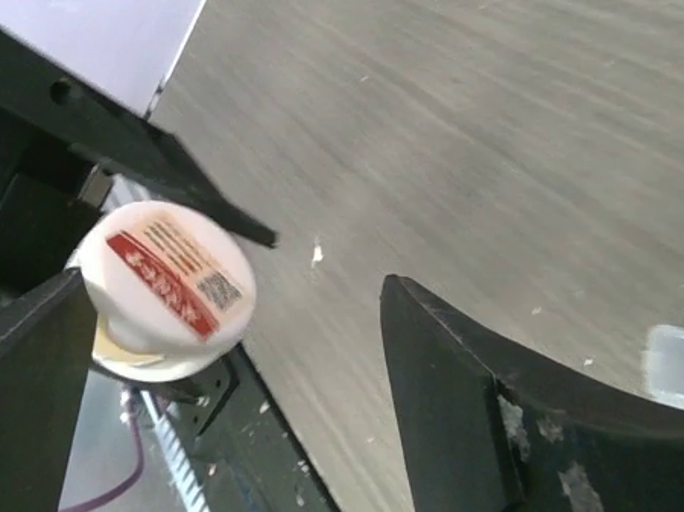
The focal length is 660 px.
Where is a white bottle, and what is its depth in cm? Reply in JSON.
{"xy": [164, 266], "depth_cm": 16.4}
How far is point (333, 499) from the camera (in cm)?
40.8
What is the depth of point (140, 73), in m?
0.765
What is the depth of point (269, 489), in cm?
45.3
